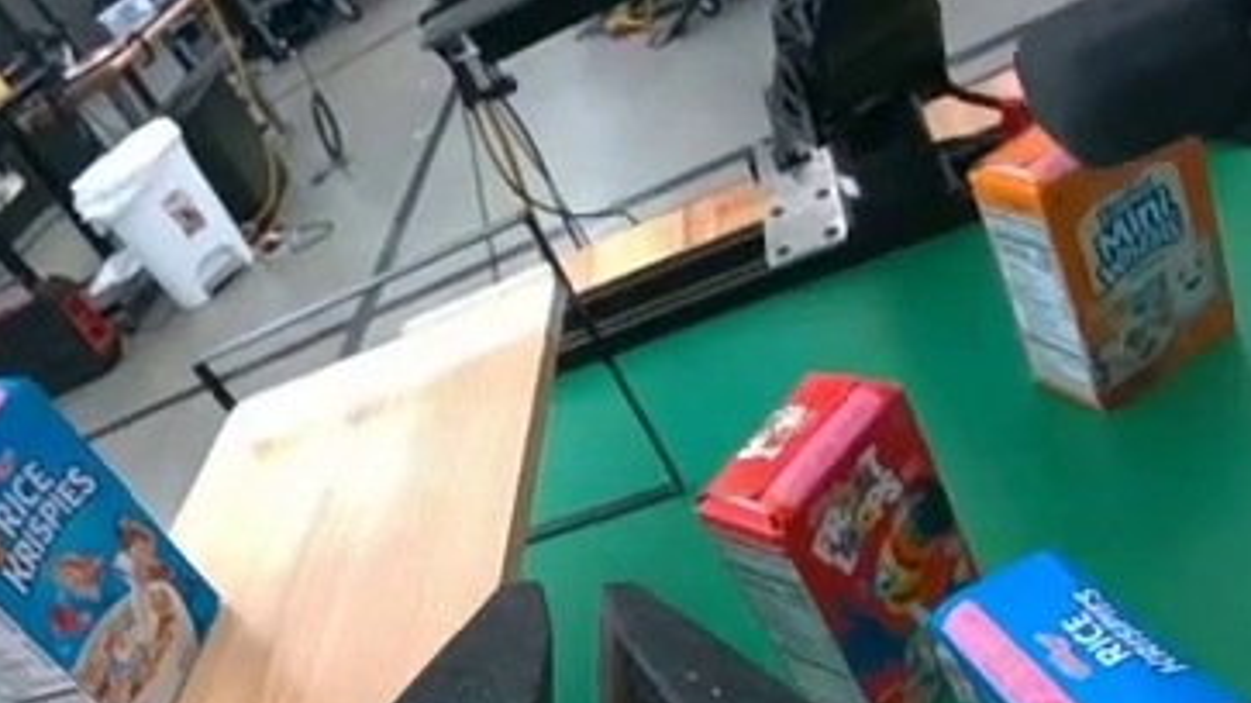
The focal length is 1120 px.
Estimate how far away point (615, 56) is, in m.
4.073
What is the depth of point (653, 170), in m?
3.123
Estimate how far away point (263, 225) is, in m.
4.337
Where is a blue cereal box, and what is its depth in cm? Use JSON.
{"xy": [5, 539], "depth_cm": 37.0}
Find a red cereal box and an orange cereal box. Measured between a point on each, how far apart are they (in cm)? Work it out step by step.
Red cereal box: pixel (825, 508), depth ≈ 37.2 cm
Orange cereal box: pixel (1101, 232), depth ≈ 44.9 cm
Offset across the image ≈ 17.4 cm
Depth offset = 44.9 - 37.2 = 7.7 cm
Straight-line distance = sqrt(offset across the image^2 + depth offset^2) = sqrt(17.4^2 + 7.7^2) = 19.0 cm
